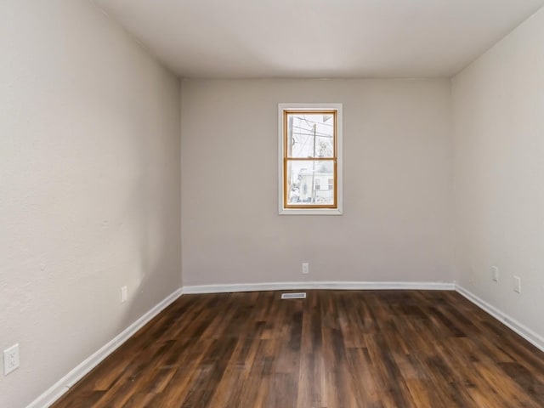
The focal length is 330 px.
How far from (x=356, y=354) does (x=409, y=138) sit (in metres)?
2.76

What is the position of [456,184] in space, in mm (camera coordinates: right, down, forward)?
(2240, -232, 4059)

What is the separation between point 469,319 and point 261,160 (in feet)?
9.14

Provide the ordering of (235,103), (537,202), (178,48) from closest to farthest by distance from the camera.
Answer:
1. (537,202)
2. (178,48)
3. (235,103)

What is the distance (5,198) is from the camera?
5.51 feet

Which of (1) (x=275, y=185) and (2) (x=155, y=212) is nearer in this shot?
(2) (x=155, y=212)

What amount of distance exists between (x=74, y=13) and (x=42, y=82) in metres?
0.63

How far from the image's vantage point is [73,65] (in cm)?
218

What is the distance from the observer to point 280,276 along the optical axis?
13.9ft

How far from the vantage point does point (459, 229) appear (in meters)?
4.01

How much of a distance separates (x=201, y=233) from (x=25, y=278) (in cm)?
244

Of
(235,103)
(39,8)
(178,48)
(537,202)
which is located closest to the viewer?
(39,8)

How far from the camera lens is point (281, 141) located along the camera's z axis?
4176mm

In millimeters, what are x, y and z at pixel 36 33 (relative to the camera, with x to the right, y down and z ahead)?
(-1317, -952, 1870)

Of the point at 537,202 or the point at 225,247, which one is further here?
the point at 225,247

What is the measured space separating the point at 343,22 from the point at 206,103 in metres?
2.01

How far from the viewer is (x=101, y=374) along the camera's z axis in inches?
89.5

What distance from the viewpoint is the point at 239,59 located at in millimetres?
3518

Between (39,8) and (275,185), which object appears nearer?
(39,8)

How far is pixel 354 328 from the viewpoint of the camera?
3.01 meters

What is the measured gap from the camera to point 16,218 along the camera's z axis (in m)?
1.75

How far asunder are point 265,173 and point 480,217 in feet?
7.97

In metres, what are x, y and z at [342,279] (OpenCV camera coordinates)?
(0.89, 0.95, 4.22)
